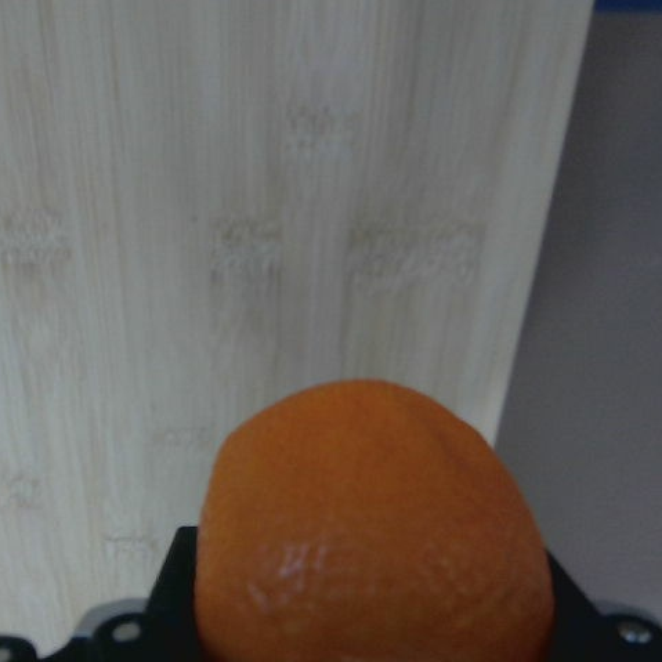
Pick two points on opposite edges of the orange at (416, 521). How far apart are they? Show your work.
True span: about 6.5 cm
Edges: (201, 521), (534, 521)
Span in pixels = 534 - 201 = 333 px
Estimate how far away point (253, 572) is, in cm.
10.9
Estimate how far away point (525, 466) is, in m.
0.258
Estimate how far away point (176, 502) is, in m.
0.240
